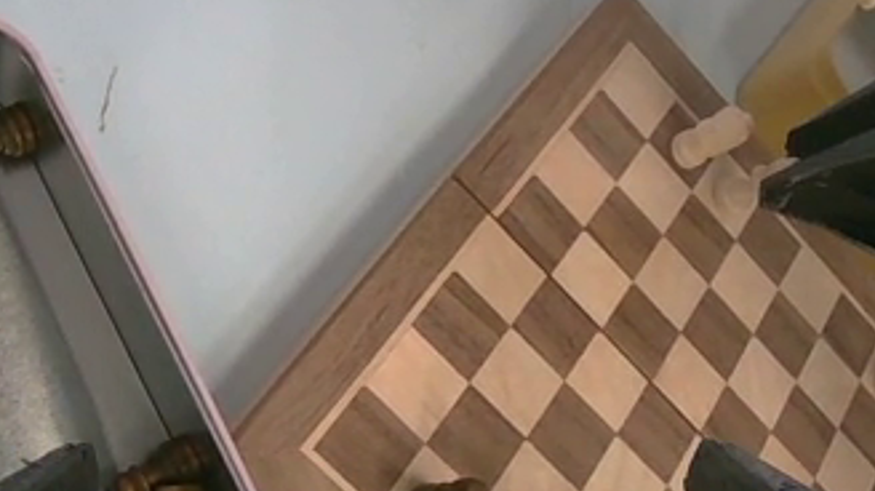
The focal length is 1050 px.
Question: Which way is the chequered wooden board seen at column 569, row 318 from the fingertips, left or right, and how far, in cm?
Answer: 6.6 cm right

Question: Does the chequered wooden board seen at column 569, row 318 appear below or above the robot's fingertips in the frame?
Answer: above

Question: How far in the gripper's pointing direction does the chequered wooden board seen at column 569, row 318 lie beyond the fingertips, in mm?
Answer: around 175 mm

